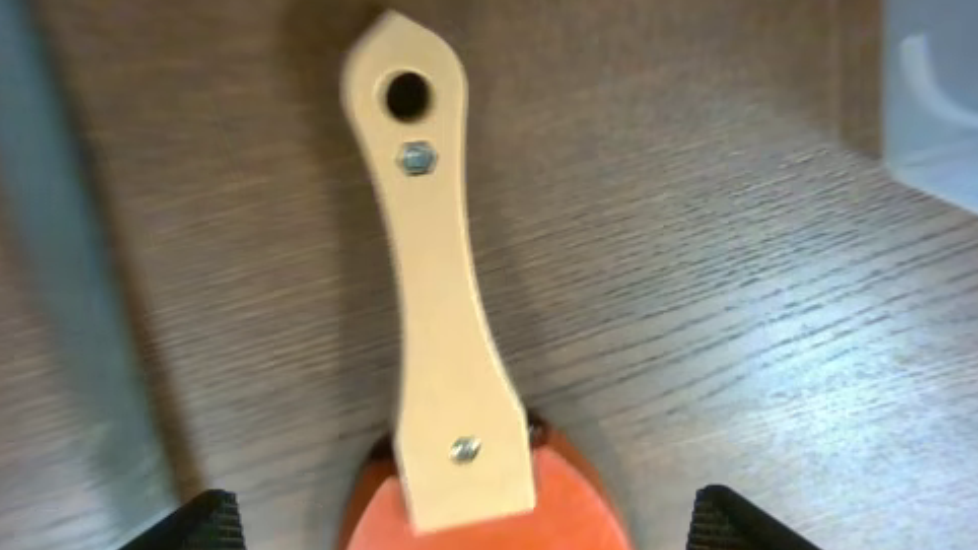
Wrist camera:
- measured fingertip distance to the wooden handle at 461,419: 7 centimetres
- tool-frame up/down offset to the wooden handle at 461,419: 3 centimetres down
